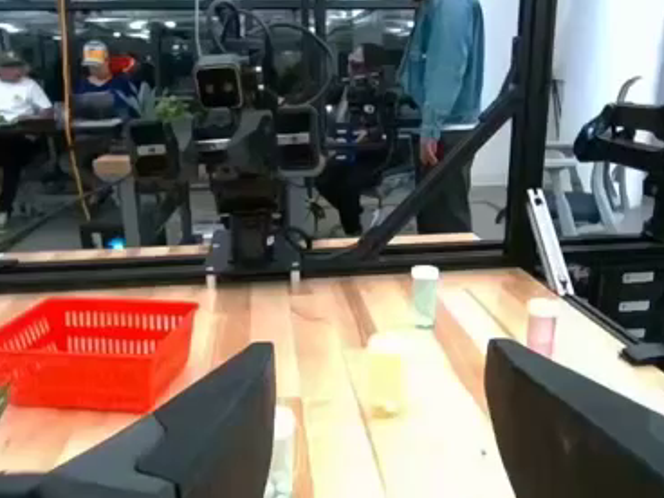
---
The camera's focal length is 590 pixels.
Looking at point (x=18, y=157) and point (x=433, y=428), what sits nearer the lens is point (x=433, y=428).
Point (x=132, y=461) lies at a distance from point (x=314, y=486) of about 33 centimeters.
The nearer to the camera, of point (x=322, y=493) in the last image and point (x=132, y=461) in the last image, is point (x=132, y=461) in the last image.
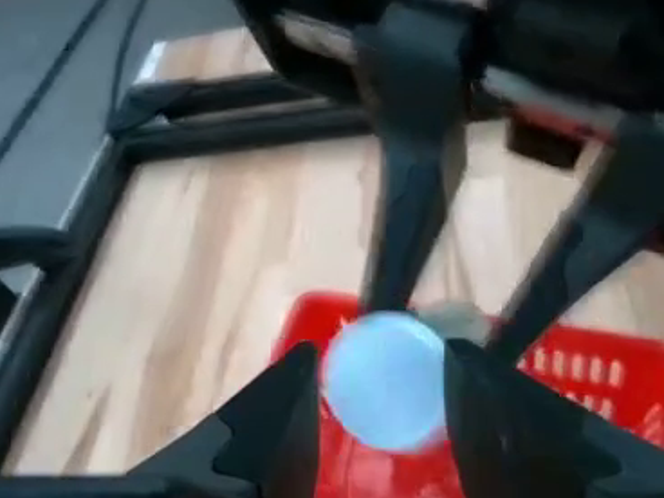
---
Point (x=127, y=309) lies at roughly 35 centimeters from the camera.
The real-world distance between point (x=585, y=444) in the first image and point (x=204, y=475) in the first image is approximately 5 centimeters.
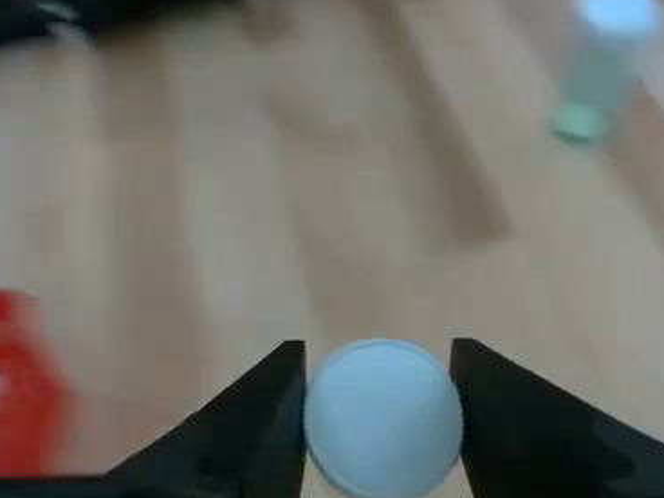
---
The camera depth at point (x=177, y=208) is 27 centimeters.
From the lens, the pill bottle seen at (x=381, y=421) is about 9 centimeters away.
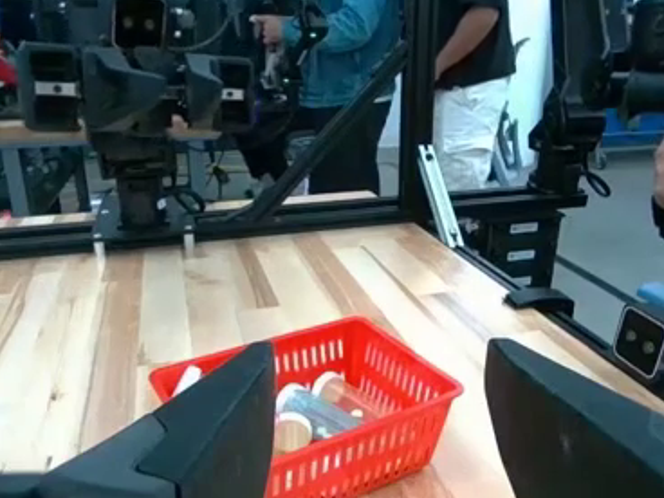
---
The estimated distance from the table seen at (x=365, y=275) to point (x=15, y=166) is 159 centimeters.
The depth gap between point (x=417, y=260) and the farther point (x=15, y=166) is 114 centimeters.
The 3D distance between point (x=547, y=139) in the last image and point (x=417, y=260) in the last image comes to 35 centimeters.
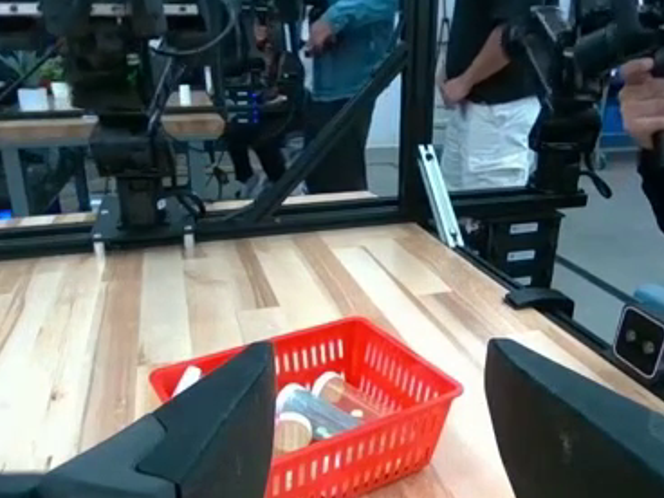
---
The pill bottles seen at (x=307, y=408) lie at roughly 35 centimeters from the camera.
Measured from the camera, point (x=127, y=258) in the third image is 26 centimeters away.
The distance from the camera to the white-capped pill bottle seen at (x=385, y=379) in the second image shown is 10 centimeters.
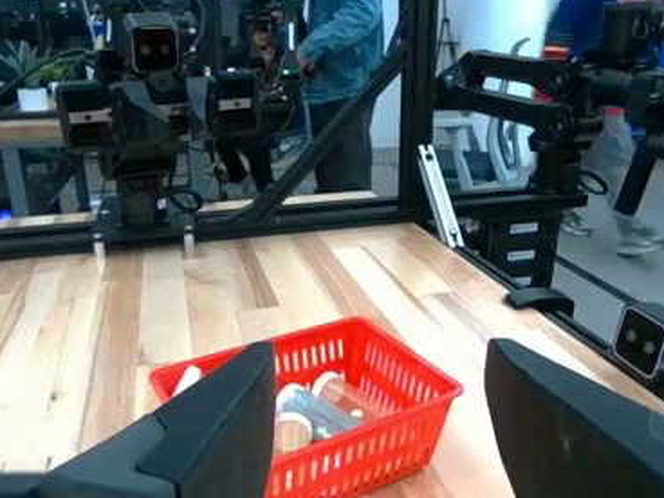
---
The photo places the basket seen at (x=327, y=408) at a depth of 36 centimeters.
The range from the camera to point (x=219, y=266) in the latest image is 67 centimeters.
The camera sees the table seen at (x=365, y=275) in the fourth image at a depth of 64 centimeters.
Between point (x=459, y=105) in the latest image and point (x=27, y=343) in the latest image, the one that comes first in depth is point (x=27, y=343) in the latest image.
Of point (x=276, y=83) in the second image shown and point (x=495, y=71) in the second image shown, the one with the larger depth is point (x=276, y=83) in the second image shown.
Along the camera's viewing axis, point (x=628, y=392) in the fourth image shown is 41 centimeters out.
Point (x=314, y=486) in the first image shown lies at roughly 36 centimeters from the camera.
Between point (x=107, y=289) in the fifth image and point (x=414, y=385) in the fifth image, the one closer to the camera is point (x=414, y=385) in the fifth image.
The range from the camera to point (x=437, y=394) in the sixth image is 34 centimeters.
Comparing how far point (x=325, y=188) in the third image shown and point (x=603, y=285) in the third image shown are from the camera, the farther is point (x=325, y=188) in the third image shown.
